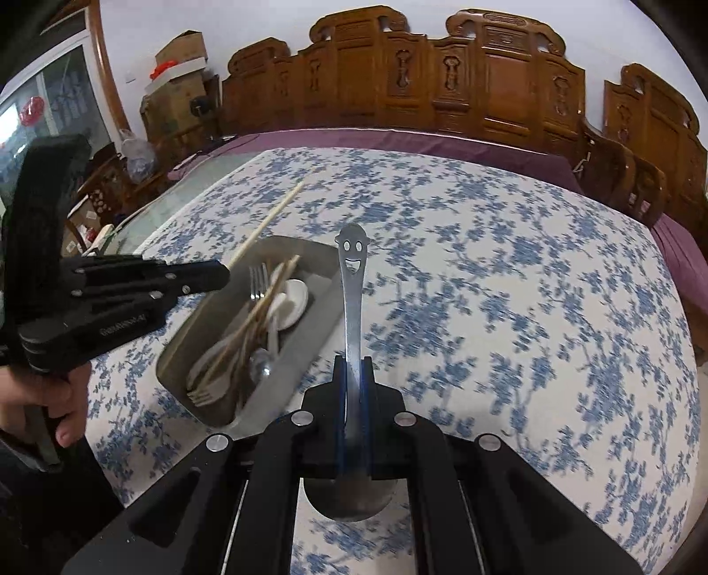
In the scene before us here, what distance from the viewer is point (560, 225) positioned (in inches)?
13.59

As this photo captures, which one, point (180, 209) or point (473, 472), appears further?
point (180, 209)

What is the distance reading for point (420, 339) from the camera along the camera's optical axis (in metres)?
0.258

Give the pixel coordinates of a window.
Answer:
(52,101)

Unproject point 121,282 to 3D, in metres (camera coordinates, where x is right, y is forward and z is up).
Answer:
(-0.158, 0.137, 0.011)

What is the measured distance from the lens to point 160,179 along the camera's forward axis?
1372 mm

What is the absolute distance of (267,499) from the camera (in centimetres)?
4.8

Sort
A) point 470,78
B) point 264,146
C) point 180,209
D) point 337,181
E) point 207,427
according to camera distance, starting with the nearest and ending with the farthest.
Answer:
point 207,427 < point 337,181 < point 180,209 < point 470,78 < point 264,146

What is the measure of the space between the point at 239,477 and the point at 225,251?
0.397 m

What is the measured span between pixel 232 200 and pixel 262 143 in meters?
0.920

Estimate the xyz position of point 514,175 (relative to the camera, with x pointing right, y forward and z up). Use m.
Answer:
(0.342, 0.459, 0.259)

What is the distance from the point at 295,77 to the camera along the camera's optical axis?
3.648 feet

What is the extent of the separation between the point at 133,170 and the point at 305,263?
1.810m

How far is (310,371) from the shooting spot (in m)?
0.251

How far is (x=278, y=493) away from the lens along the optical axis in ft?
0.165

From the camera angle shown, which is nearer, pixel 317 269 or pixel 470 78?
pixel 317 269

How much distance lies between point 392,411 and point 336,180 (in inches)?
19.53

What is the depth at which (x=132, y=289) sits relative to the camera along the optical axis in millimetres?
108
